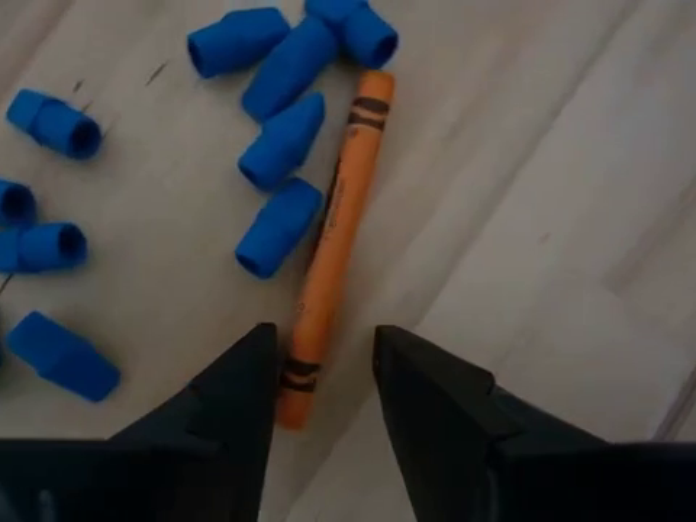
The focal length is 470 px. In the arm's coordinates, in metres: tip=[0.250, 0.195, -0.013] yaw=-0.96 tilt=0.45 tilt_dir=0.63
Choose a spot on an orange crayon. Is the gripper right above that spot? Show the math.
Orange crayon: pixel (324, 287)
Where the gripper would land: (336, 347)
Gap right in the image ≈ -0.003 m
Gap up in the image ≈ 0.013 m
Image right, in the arm's axes = (cos(yaw), sin(yaw)) = (cos(-0.96), sin(-0.96)) = (0.574, -0.819)
Image up, in the arm's axes = (-sin(yaw), cos(yaw)) = (0.819, 0.574)
Move = gap right × image right + gap up × image up = -0.003 × (0.574, -0.819) + 0.013 × (0.819, 0.574) = (0.009, 0.010) m
Target = tip + move = (0.250, 0.195) + (0.009, 0.010) = (0.259, 0.205) m
Length of the move = √(0.009² + 0.010²) = 0.013 m
Lined up (within 0.02 m)? 0.013 < 0.02, so yes
